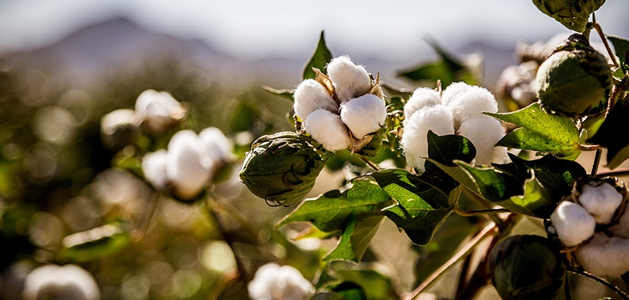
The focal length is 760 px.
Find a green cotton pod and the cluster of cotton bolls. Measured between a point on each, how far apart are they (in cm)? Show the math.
Green cotton pod: at (282, 167), depth ≈ 37.2 cm
Cluster of cotton bolls: at (452, 122), depth ≈ 37.4 cm
Gap across the image ≈ 8.7 cm
Depth gap = 37.4 − 37.2 = 0.2 cm
Distance = √(gap across the image² + depth gap²) = √(8.7² + 0.2²) = 8.7 cm
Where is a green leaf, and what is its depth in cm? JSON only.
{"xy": [541, 132], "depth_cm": 36.4}
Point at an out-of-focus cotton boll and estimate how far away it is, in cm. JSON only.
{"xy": [188, 163], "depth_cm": 57.5}
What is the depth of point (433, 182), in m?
0.365
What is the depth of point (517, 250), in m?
0.342
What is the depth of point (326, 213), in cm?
41.4
